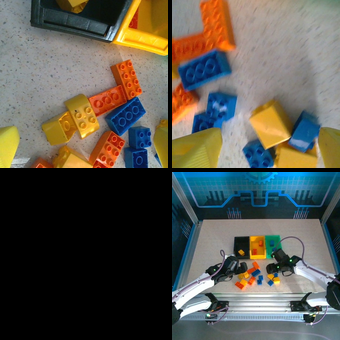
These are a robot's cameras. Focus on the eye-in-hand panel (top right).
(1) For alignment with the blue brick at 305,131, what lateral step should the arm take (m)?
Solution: right 0.04
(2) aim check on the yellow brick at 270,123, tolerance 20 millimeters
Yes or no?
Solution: No
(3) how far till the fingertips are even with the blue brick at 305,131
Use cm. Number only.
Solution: 4
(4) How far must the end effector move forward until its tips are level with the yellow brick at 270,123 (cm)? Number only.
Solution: 5
